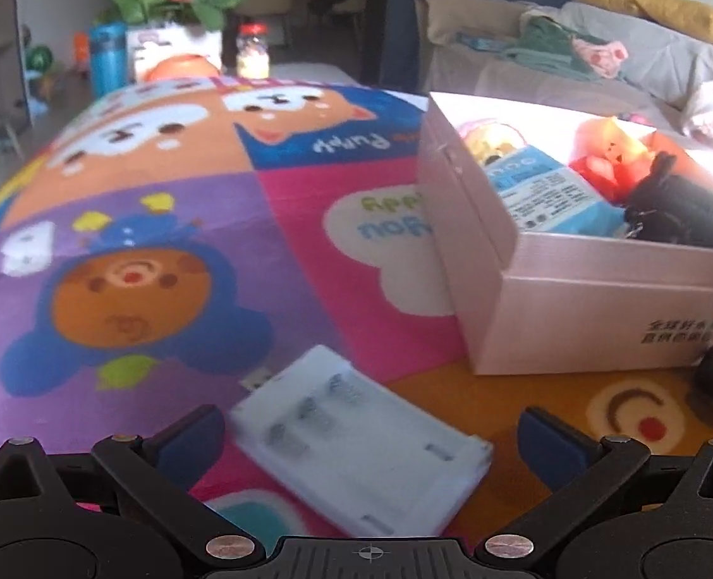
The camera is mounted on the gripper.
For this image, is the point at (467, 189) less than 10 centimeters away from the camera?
no
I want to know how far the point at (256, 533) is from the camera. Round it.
around 13 centimeters
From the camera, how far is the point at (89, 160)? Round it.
around 32 centimeters
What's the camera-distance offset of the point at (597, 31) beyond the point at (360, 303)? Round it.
around 134 centimeters
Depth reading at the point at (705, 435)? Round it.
around 16 centimeters
